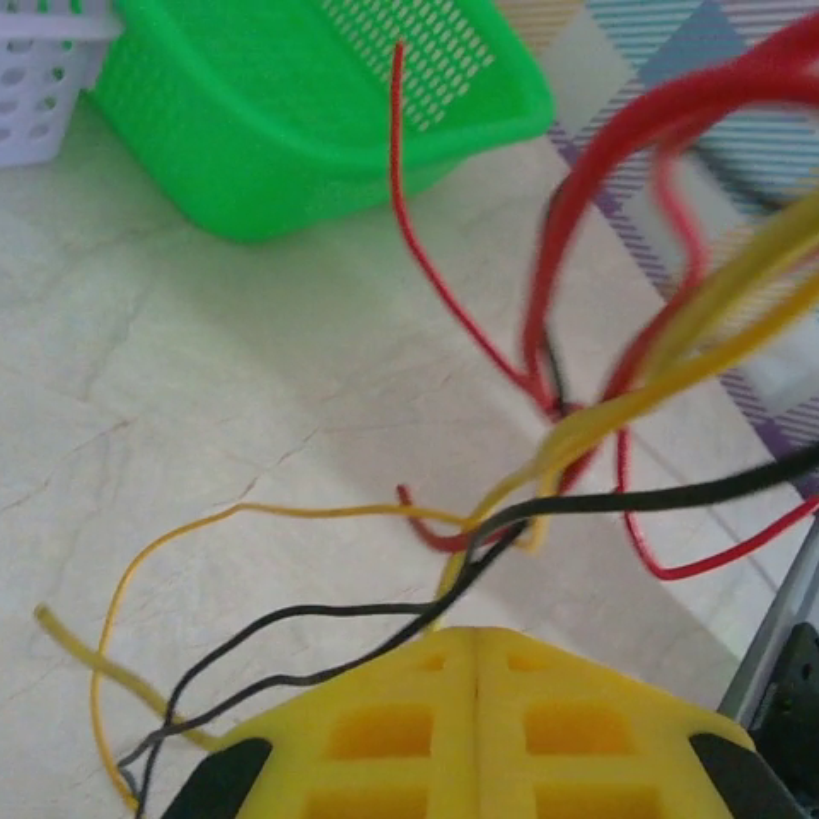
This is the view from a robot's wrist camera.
<question>how far r the fingers from the white basket at pixel column 16, row 60</question>
<answer>Roughly 259mm.</answer>
<question>alignment move for the green basket at pixel column 251, row 106?</question>
<answer>81mm left, 66mm up.</answer>
<question>From the camera, how far is the green basket at pixel column 251, row 106?</question>
<answer>Roughly 243mm.</answer>
